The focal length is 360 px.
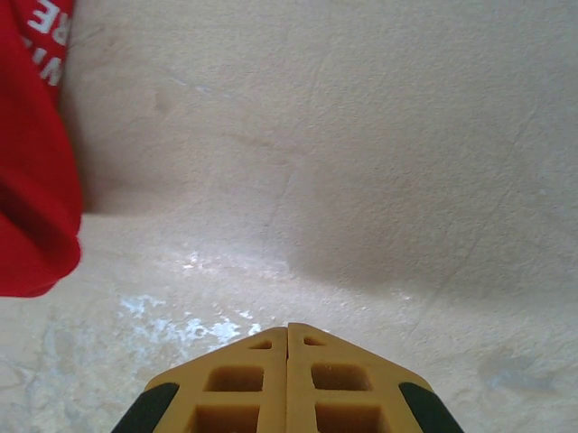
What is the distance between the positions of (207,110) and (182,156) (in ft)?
0.058

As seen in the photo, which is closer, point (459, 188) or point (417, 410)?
point (417, 410)

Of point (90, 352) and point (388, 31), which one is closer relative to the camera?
point (388, 31)

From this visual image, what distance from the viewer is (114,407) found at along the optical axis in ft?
0.525

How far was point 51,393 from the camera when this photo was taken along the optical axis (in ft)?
0.548

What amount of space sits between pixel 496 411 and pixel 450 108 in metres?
0.102

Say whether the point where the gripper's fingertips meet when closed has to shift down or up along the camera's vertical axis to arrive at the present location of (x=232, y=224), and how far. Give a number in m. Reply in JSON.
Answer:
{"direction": "up", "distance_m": 0.031}

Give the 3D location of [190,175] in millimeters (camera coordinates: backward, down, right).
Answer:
(-121, -13, -33)

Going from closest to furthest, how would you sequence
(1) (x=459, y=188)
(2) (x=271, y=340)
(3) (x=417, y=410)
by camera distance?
(3) (x=417, y=410) < (2) (x=271, y=340) < (1) (x=459, y=188)

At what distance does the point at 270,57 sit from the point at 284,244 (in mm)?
59

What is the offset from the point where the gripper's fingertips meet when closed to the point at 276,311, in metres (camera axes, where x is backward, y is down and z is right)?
(-0.034, 0.001, -0.004)

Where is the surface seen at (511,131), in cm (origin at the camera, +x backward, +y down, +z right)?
(-9.6, -2.3, 6.1)

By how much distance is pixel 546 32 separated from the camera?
89 mm

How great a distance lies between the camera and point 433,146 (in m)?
0.102

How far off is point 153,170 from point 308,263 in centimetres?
6.2

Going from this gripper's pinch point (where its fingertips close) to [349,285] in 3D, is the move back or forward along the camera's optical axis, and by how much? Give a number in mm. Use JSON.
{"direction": "forward", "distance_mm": 25}

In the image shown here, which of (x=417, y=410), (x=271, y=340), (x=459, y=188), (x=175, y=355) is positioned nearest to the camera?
(x=417, y=410)

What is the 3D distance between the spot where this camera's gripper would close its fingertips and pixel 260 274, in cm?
3.5

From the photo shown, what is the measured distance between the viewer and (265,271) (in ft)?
0.407

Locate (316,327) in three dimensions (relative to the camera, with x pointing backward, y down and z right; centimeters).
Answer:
(-12.5, 4.0, 1.0)

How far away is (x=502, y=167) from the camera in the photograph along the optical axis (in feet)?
0.325

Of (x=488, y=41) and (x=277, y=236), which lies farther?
(x=277, y=236)

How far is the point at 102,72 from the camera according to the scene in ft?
0.387

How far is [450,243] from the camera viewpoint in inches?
4.24

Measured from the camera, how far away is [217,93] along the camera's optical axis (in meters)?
0.111

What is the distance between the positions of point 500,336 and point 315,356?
0.074 metres

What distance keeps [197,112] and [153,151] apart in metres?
0.022
